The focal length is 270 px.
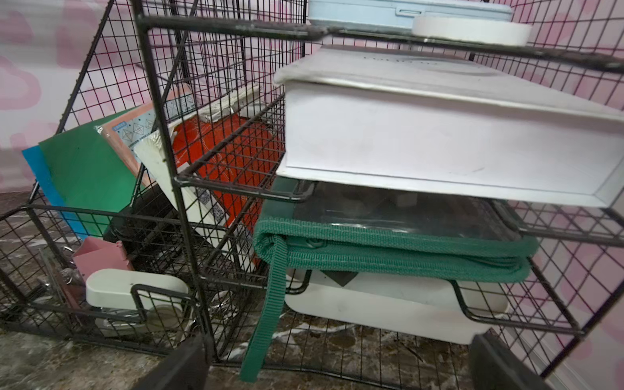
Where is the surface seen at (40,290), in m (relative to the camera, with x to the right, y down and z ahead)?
(-0.243, 0.081, 0.262)

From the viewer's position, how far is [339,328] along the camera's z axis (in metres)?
0.230

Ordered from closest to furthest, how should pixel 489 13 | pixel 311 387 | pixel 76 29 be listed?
pixel 311 387
pixel 489 13
pixel 76 29

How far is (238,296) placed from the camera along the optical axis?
0.245 metres

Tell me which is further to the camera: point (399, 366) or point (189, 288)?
point (189, 288)

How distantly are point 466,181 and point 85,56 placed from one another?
49.1 cm

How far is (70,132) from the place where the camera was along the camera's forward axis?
0.889 feet

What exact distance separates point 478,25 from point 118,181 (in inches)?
14.18

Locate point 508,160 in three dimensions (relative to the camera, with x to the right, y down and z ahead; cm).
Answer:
(9.6, -1.5, 12.3)

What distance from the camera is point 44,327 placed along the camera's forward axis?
23.4cm

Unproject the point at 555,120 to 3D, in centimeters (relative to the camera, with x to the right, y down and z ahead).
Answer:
(10.9, -3.1, 11.2)

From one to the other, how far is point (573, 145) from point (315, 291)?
0.561 feet

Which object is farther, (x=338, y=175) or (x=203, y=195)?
(x=203, y=195)

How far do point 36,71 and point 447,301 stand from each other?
548 millimetres

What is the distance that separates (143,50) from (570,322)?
0.239m

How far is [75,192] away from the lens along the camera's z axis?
27.5 centimetres

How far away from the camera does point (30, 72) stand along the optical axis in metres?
0.386

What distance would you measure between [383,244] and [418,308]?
7.0 centimetres

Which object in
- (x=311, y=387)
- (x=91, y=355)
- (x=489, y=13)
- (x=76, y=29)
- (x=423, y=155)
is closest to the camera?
(x=423, y=155)

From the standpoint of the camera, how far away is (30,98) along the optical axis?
15.69 inches

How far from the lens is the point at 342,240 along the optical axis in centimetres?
15.5

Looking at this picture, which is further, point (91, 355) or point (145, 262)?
point (145, 262)

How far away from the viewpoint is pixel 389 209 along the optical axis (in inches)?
6.88
